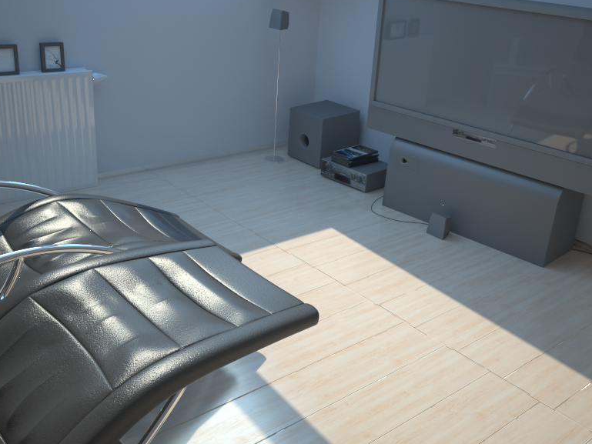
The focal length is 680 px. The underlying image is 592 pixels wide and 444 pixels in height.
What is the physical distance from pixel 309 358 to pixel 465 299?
1009mm

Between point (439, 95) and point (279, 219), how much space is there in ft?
4.21

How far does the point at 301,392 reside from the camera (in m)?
2.78

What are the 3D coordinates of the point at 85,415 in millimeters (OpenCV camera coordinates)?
(-498, 457, 1653)

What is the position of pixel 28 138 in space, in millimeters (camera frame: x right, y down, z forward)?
(-1675, -523, 4339)

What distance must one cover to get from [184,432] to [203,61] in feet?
10.6

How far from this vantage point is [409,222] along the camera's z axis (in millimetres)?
4461

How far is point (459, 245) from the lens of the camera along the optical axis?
418cm

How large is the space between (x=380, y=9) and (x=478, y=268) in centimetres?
179

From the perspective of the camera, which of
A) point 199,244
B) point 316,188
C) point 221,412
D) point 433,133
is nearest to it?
point 199,244

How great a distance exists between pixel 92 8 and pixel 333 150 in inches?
80.4

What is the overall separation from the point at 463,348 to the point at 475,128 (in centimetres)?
154

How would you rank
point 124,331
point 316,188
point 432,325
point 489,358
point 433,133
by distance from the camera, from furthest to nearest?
1. point 316,188
2. point 433,133
3. point 432,325
4. point 489,358
5. point 124,331

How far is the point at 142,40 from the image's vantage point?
472cm

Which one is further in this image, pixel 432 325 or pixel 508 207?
pixel 508 207

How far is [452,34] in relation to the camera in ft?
13.3

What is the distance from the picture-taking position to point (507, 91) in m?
3.90

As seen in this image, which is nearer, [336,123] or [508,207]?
[508,207]

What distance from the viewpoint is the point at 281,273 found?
371 centimetres

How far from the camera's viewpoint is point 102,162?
4.85 metres

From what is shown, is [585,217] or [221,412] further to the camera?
[585,217]

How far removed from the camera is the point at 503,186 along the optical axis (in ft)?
13.2

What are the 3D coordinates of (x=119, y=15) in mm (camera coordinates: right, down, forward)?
(-1174, -1376, 4556)
